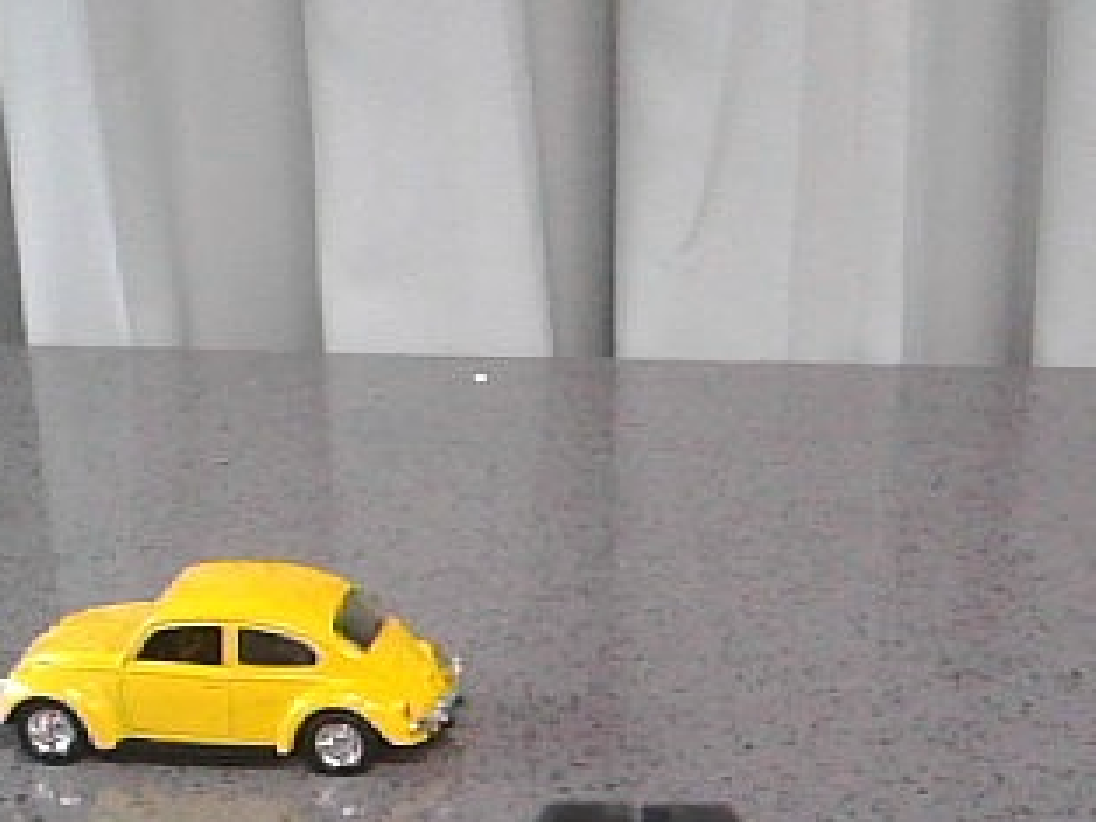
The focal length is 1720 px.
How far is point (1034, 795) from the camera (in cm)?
40.2
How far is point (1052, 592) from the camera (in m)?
0.514
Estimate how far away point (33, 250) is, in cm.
76.0
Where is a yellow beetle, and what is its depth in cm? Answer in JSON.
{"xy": [253, 655], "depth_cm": 40.4}
